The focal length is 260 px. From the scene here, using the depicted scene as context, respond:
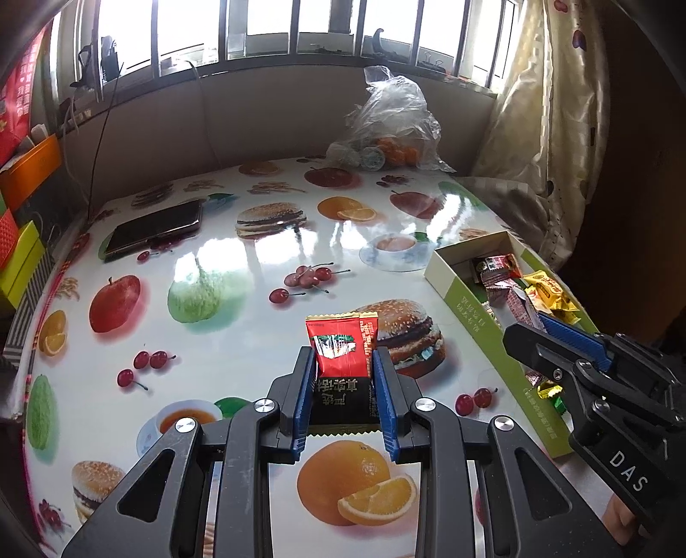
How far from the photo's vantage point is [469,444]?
0.208ft

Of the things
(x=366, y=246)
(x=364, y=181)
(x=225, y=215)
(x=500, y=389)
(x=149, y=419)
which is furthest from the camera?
(x=364, y=181)

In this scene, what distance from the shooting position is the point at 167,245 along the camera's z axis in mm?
287

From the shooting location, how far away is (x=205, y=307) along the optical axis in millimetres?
232

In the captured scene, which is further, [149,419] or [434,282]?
[434,282]

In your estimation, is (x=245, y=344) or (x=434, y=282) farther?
(x=434, y=282)

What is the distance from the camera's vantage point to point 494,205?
0.576 m

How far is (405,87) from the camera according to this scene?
1.129ft

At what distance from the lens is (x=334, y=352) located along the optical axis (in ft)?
0.393

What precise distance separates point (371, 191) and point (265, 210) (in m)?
0.170

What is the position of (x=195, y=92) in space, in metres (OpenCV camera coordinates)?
(-0.280, -0.374, 0.343)

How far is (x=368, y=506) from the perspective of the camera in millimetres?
134

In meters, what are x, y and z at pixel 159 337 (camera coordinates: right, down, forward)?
(-0.172, 0.047, 0.204)

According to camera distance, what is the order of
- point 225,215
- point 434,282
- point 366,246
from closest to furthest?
1. point 434,282
2. point 366,246
3. point 225,215

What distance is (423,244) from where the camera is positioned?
1.046 feet

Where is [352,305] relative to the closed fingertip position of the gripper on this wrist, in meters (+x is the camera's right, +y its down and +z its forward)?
(0.011, -0.019, 0.117)

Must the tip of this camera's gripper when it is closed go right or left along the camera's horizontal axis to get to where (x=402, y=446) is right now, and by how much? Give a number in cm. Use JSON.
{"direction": "right", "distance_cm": 1.8}

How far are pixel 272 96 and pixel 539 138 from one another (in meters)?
0.708

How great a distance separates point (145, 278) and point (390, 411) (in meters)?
0.304

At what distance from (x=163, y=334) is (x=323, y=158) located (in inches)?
17.15

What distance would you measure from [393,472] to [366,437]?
1.35 inches

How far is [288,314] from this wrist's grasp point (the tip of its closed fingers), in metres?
0.116

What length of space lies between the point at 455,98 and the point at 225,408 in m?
0.787

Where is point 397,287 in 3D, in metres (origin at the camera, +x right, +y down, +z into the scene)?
(0.057, -0.001, 0.267)

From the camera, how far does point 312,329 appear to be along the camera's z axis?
132 millimetres

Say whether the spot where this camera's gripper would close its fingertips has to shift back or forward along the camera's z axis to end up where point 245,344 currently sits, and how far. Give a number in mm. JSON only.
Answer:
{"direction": "forward", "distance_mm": 81}

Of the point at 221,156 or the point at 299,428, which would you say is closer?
the point at 299,428
